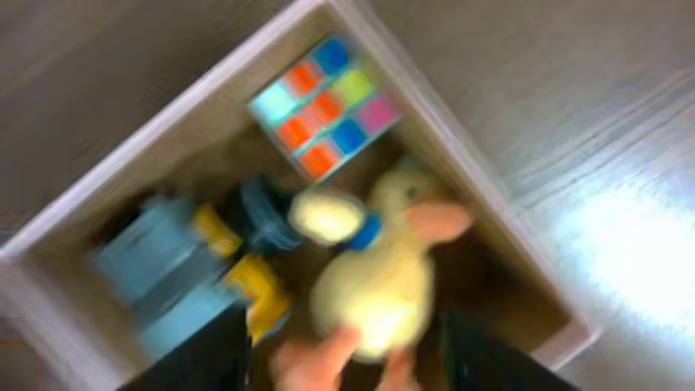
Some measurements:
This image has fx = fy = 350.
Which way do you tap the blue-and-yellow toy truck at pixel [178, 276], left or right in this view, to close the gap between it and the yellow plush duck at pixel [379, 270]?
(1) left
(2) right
(2)
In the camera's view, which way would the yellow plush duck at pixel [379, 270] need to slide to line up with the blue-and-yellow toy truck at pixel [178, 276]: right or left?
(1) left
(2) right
(1)
